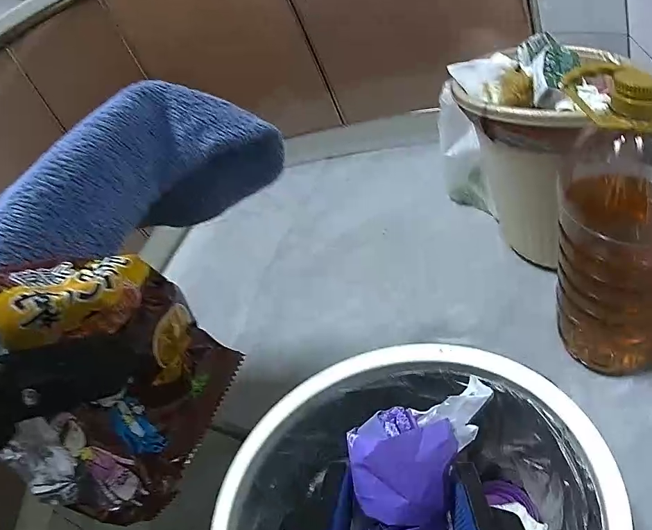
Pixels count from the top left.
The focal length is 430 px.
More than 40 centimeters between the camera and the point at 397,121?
Yes.
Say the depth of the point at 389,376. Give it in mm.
About 269 millimeters from the camera.
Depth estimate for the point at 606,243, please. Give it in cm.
It's about 32.9 centimeters away.
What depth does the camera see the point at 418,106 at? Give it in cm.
Roughly 90.8 centimeters from the viewpoint.
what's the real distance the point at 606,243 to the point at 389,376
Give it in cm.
It comes to 24.0 centimeters.
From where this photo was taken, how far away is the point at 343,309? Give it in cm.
Estimated at 69.6 centimeters.
